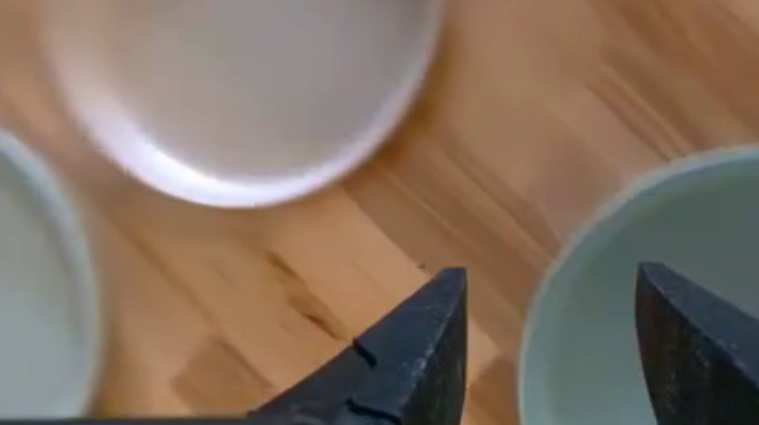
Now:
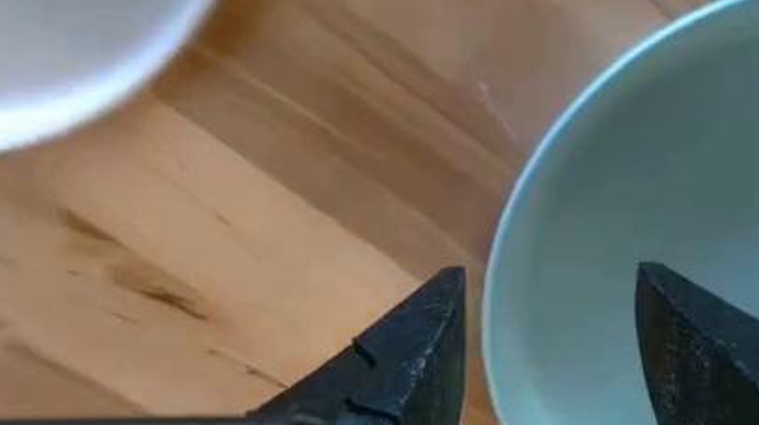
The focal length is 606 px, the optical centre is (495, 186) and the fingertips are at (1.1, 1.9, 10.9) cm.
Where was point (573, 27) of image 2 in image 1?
[609, 171]
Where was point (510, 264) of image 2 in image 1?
[548, 325]
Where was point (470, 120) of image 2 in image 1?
[534, 227]
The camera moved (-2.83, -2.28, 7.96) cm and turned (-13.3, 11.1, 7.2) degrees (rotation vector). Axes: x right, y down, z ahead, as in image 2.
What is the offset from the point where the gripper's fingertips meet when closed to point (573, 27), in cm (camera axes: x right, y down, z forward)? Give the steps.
Same point in image 1: (609, 171)
Lens distortion: small
With the camera's turn undone = (609, 171) rotated by (13.3, -11.1, -7.2) degrees = (480, 21)
Disparity in x = 480 − 573 = -93 px
Pixels from centre = 480 − 495 = -15 px
Depth = (focal length × move right − pixels from centre × move ahead) / disparity = (606 × (-2.83) − (-15) × 7.96) / (-93) = (-1714.98 − (-119.4)) / (-93) = -1595.58 / (-93) = 17.2 cm
Right of the camera = (x − centre x) × depth / focal length = (573 − 495) × 17.2 / 606 = 2.2 cm
Down from the camera = (y − centre y) × depth / focal length = (27 − 186) × 17.2 / 606 = -4.5 cm
From the fingertips = (right, down, depth) − fingertips = (2.2, -4.5, 17.2) − (1.1, 1.9, 10.9) = (1.1, -6.4, 6.3) cm
Would the fingertips close on that exact spot? no
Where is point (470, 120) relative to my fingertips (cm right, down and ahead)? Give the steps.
Same point in image 1: (534, 227)
Lens distortion: small
With the camera's turn undone = (534, 227) rotated by (13.3, -11.1, -7.2) degrees = (412, 87)
Disparity in x = 412 − 470 = -58 px
Pixels from centre = 412 − 495 = -83 px
Depth = (focal length × move right − pixels from centre × move ahead) / disparity = (606 × (-2.83) − (-83) × 7.96) / (-58) = (-1714.98 − (-660.68)) / (-58) = -1054.3 / (-58) = 18.2 cm
Right of the camera = (x − centre x) × depth / focal length = (470 − 495) × 18.2 / 606 = -0.8 cm
Down from the camera = (y − centre y) × depth / focal length = (120 − 186) × 18.2 / 606 = -2.0 cm
From the fingertips = (right, down, depth) − fingertips = (-0.8, -2.0, 18.2) − (1.1, 1.9, 10.9) = (-1.9, -3.9, 7.3) cm
Would the fingertips close on that exact spot? no
